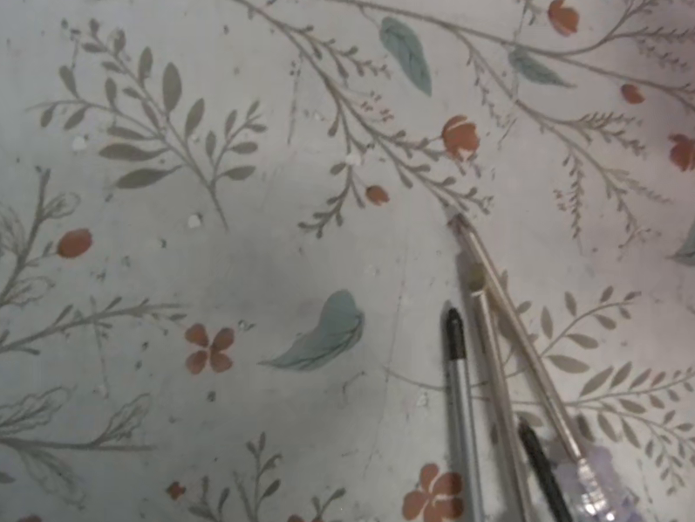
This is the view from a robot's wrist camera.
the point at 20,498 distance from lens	132mm
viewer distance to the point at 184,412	142mm
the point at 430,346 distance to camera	158mm
